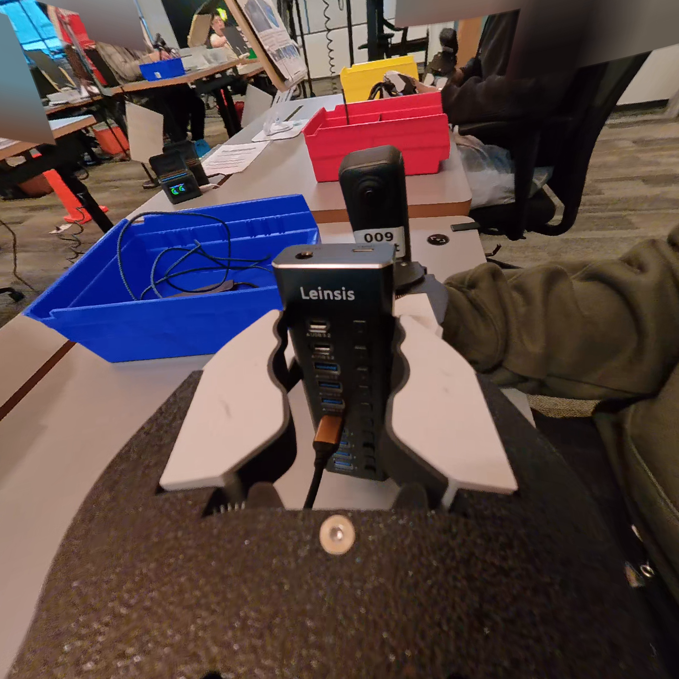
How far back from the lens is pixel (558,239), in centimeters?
It's 156.7 centimeters away.
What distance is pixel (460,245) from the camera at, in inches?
About 17.6 inches from the camera.
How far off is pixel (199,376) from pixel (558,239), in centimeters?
201.6 centimeters
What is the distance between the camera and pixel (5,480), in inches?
Close to 11.3 inches.
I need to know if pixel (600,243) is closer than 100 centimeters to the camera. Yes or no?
no
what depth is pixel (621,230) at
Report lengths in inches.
Maybe 61.2 inches.
